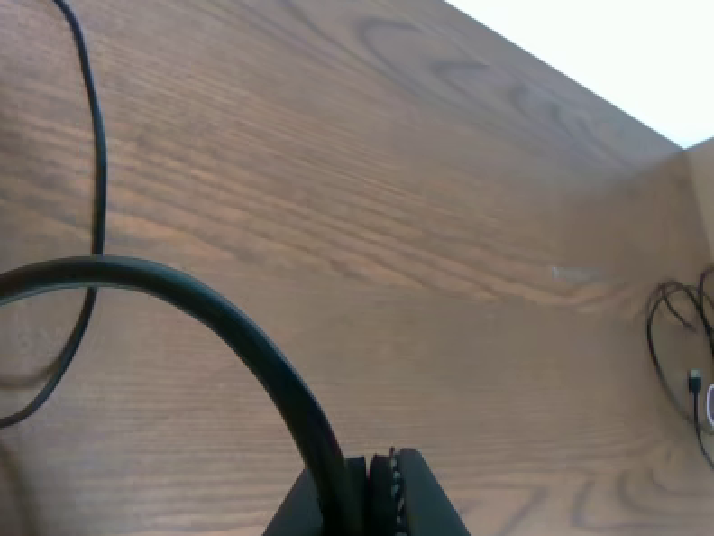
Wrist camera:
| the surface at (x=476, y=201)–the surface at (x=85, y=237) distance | 0.389 m. |
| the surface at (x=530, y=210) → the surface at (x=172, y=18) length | 0.430 m. |
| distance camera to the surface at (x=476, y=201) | 0.605 m. |
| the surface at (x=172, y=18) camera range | 0.424 m. |
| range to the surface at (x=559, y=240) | 0.695 m. |
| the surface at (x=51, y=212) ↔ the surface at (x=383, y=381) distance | 0.258 m. |
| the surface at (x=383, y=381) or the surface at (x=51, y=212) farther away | The surface at (x=383, y=381). |
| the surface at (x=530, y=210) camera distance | 0.671 m. |
